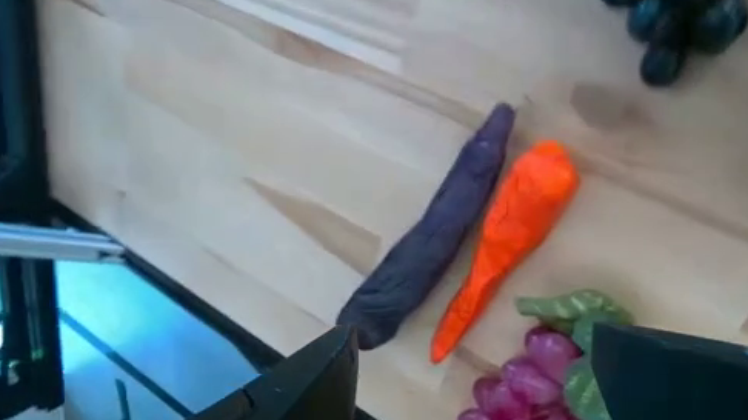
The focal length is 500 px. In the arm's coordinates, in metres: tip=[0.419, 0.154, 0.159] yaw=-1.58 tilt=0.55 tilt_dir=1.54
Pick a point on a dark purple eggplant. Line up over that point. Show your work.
Dark purple eggplant: at (430, 243)
Where the gripper would land: (628, 201)
Gap right in the picture ≈ -0.090 m
Gap up in the picture ≈ -0.027 m
Picture right, in the arm's axes = (cos(yaw), sin(yaw)) = (cos(-1.58), sin(-1.58)) = (-0.009, -1.000)
Picture up, in the arm's axes = (-sin(yaw), cos(yaw)) = (1.000, -0.009)
Move = gap right × picture right + gap up × picture up = -0.090 × (-0.009, -1.000) + (-0.027) × (1.000, -0.009) = (-0.026, 0.090) m
Target = tip + move = (0.419, 0.154) + (-0.026, 0.090) = (0.393, 0.244) m
Distance to move = √((-0.026)² + 0.090²) = 0.094 m
Lined up before the move (within 0.02 m)? 0.094 ≥ 0.02, so no
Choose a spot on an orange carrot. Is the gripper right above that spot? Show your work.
Orange carrot: at (510, 237)
Where the gripper would land: (628, 201)
Gap right in the picture ≈ -0.048 m
Gap up in the picture ≈ -0.017 m
Picture right, in the arm's axes = (cos(yaw), sin(yaw)) = (cos(-1.58), sin(-1.58)) = (-0.009, -1.000)
Picture up, in the arm's axes = (-sin(yaw), cos(yaw)) = (1.000, -0.009)
Move = gap right × picture right + gap up × picture up = -0.048 × (-0.009, -1.000) + (-0.017) × (1.000, -0.009) = (-0.017, 0.048) m
Target = tip + move = (0.419, 0.154) + (-0.017, 0.048) = (0.402, 0.202) m
Distance to move = √((-0.017)² + 0.048²) = 0.051 m
Lined up (within 0.02 m)? 0.051 ≥ 0.02, so no
